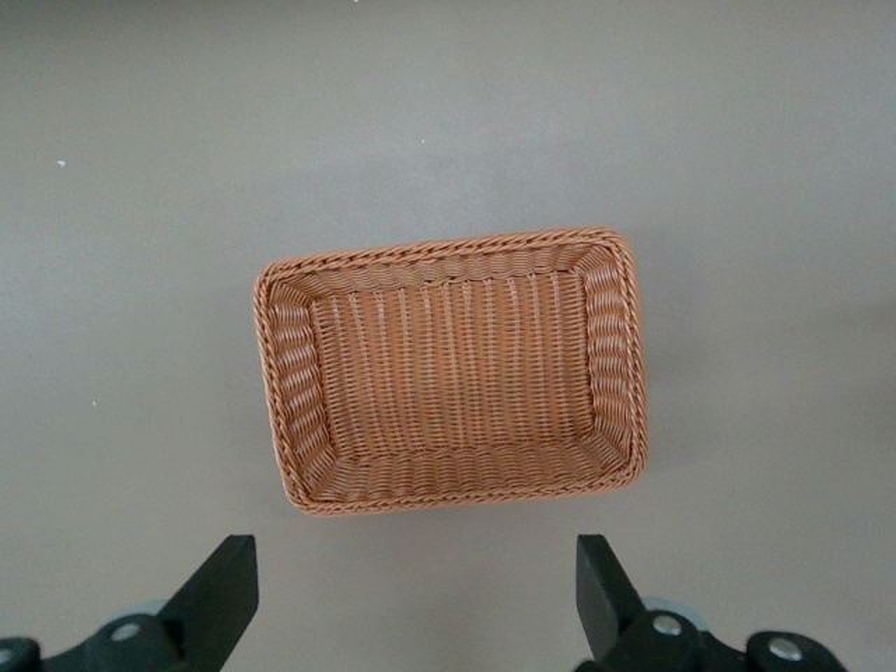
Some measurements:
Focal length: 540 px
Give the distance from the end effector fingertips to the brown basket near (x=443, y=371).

About 38.6cm straight-line.

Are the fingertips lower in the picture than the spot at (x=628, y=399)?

Yes.

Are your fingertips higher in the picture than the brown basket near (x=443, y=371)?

No.

